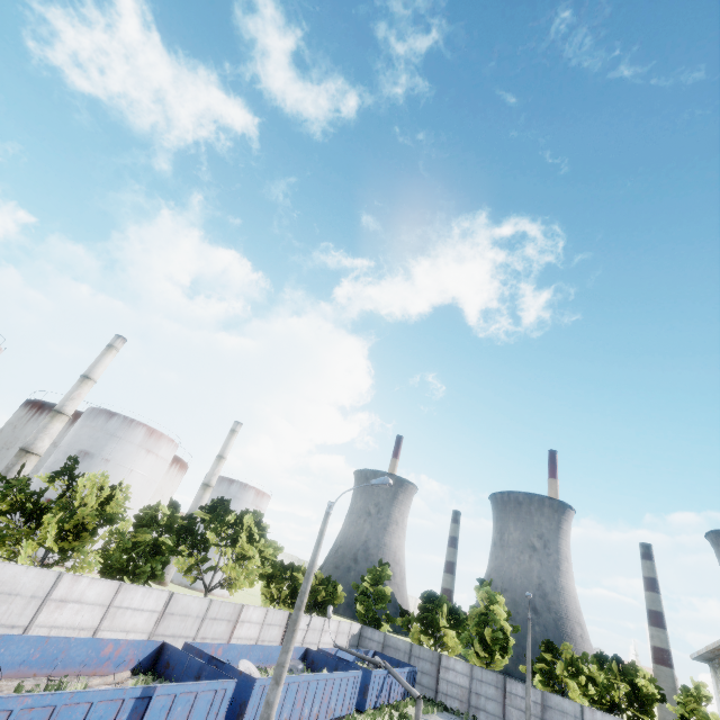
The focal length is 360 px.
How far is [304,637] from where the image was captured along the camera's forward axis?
29109 mm

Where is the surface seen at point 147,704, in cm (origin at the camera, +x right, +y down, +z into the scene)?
(-636, 1035, 1080)

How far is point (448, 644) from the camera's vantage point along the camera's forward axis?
39.7 m

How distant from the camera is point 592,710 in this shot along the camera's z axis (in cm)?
2900

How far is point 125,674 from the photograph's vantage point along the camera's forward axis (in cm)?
1336

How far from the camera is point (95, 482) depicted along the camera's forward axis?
59.5 feet

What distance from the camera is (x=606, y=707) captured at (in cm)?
3147

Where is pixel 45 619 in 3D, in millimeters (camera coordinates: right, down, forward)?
(-12481, 10293, 14289)

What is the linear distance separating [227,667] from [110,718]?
21.5ft

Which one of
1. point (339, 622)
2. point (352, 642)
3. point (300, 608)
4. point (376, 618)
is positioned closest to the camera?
point (300, 608)

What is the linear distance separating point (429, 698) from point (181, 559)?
84.2 feet

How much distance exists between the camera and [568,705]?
29.6 meters

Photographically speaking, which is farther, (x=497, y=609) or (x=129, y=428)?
(x=129, y=428)

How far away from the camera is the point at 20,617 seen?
13.6m

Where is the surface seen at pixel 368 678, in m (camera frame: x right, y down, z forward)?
(0.56, 21.30, 24.05)

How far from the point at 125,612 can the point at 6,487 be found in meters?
7.97

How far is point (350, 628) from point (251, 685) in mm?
25653

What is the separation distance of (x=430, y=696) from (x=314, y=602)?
526 inches

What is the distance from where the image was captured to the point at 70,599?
592 inches

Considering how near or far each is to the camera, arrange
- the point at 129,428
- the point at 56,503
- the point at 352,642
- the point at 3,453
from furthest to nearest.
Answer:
the point at 3,453 > the point at 129,428 > the point at 352,642 > the point at 56,503

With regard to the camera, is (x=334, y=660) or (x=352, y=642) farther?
(x=352, y=642)

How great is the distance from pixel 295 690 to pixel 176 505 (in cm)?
1326

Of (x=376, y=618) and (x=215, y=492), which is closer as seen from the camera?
(x=376, y=618)
